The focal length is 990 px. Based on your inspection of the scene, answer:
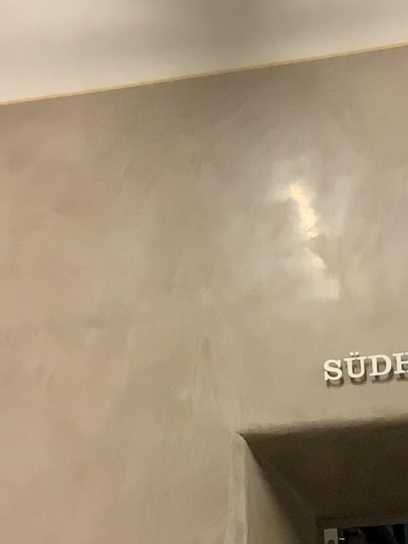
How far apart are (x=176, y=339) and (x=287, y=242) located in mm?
526

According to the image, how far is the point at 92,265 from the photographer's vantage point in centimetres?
368

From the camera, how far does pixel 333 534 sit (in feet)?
11.9

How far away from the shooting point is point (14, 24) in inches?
169

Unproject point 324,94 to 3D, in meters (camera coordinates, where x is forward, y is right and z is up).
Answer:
(3.76, 0.46, 0.67)

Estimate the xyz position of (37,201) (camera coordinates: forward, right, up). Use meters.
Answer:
(3.87, -0.64, 0.27)

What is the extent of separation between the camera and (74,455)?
133 inches

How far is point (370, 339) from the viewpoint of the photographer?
3288mm

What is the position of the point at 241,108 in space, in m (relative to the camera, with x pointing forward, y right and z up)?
(3.83, 0.14, 0.63)

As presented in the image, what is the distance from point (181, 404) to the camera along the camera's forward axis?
336cm

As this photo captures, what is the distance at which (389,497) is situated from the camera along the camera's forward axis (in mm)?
3505

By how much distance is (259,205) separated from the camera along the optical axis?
3.62 metres

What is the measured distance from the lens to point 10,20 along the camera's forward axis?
431 cm
